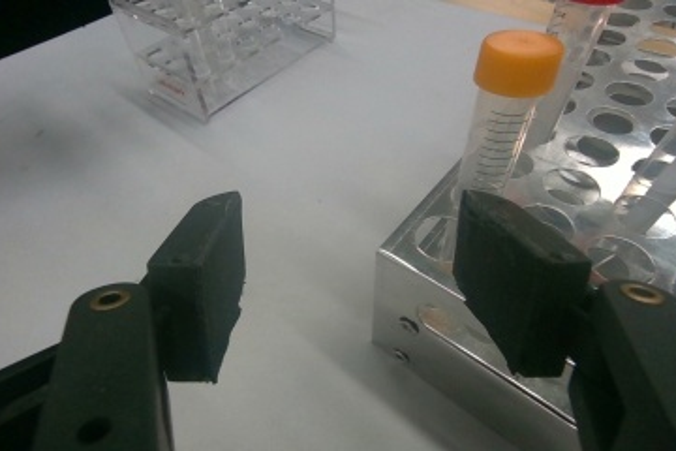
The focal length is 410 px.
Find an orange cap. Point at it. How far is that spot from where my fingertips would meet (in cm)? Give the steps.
Where the fingertips would meet: at (352, 249), depth ≈ 11.2 cm
Orange cap: at (521, 53), depth ≈ 10.3 cm
Forward = object depth − fingertip depth = 10.3 − 11.2 = -0.9 cm
Right of the fingertips ≈ 4.2 cm
Down from the fingertips ≈ -5.0 cm
Total distance = √(forward² + right² + down²) = √((-0.9)² + 4.2² + (-5.0)²) = 6.6 cm
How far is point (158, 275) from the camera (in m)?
0.072
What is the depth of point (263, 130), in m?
0.298
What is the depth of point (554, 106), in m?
0.153
